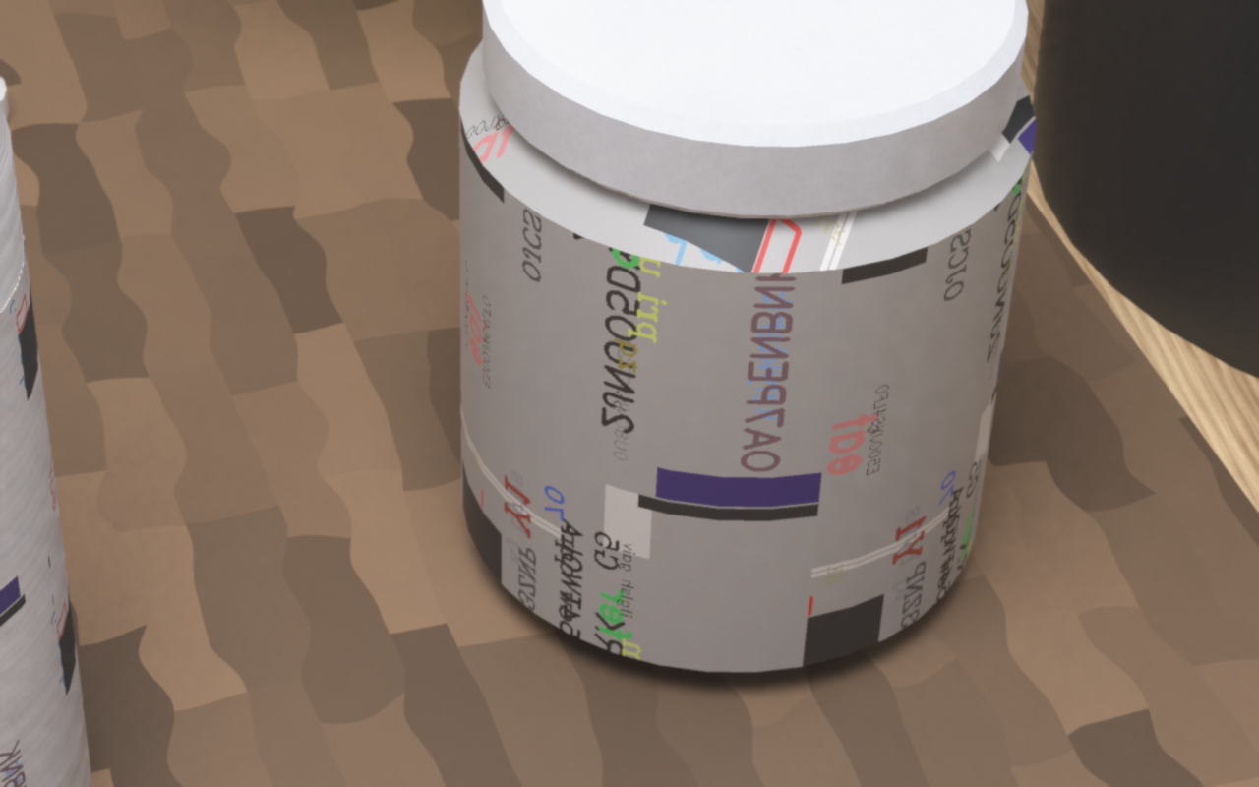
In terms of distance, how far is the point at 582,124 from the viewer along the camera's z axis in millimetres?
370

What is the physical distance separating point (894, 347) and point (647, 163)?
0.149 ft

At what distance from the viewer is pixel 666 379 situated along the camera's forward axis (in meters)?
0.385

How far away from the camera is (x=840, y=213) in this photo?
0.373 metres

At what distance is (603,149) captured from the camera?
0.370 metres

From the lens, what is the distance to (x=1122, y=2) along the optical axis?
479 mm

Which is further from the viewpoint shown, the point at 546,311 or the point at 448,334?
the point at 448,334

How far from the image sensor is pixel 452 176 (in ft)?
1.727

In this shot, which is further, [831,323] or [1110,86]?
[1110,86]

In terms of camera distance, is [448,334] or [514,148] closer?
[514,148]

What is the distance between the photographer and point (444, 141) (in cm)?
53.6

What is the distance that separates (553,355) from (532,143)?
0.031 m

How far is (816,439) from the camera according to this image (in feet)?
1.283

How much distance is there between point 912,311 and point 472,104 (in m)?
0.069

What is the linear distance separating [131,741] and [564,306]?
0.094m

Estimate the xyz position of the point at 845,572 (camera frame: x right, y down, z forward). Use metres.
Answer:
(0.032, 0.026, 0.410)

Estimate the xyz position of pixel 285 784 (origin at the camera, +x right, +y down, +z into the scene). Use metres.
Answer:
(-0.050, 0.057, 0.406)
